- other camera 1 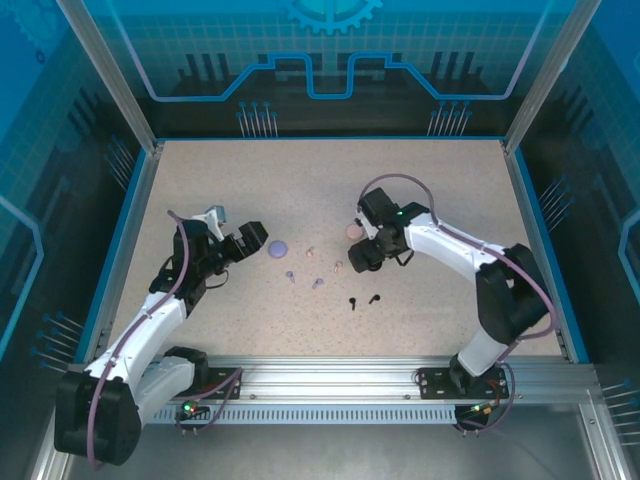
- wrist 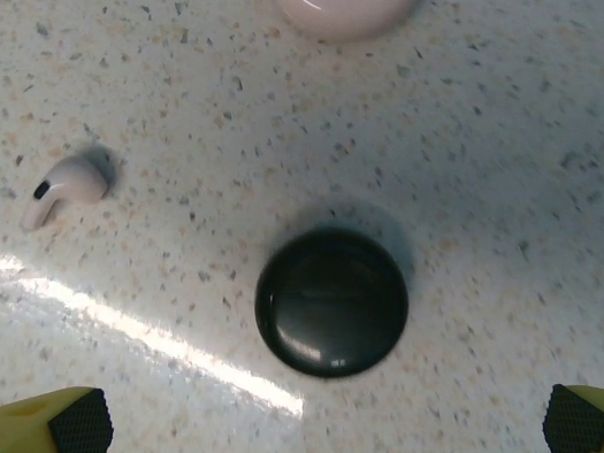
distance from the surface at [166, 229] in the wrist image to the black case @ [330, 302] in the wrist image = 62 mm
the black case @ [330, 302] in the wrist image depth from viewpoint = 136 mm
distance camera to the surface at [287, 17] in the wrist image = 144 mm
